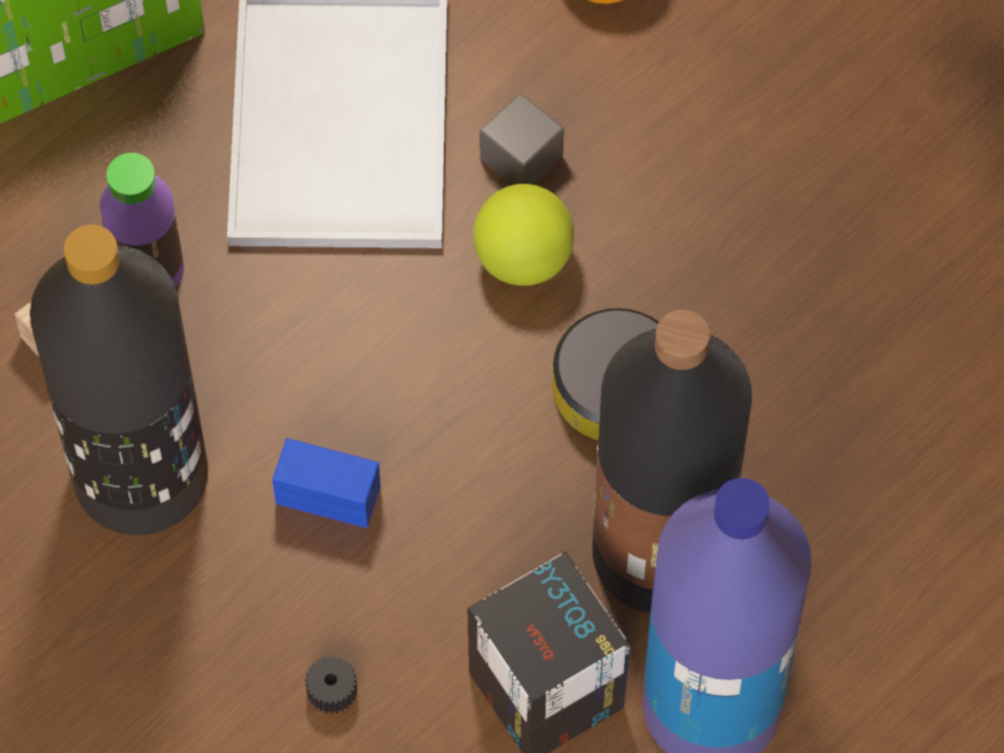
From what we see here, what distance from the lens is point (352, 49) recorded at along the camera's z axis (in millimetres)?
2431

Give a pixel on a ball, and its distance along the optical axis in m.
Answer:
(524, 234), 2.300 m

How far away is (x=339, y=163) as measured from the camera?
7.848ft

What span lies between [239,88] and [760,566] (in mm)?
617

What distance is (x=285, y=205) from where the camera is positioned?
237.8 centimetres

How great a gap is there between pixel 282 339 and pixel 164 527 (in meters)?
0.154

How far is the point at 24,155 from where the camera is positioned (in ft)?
7.868

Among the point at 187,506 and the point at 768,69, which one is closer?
the point at 187,506

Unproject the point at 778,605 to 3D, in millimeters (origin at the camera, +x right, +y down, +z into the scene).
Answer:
(156, 129, 1997)

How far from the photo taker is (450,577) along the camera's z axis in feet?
7.427

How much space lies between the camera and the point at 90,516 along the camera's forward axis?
7.480 feet

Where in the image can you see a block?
(326,482)

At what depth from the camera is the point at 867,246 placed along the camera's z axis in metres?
2.368

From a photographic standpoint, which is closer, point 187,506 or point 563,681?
point 563,681

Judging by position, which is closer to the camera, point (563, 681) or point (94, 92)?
point (563, 681)

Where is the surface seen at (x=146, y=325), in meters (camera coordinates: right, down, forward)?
(-0.206, -0.030, 2.061)

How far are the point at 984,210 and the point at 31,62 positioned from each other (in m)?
0.645

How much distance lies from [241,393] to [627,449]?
0.363m

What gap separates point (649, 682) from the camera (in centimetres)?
216.1
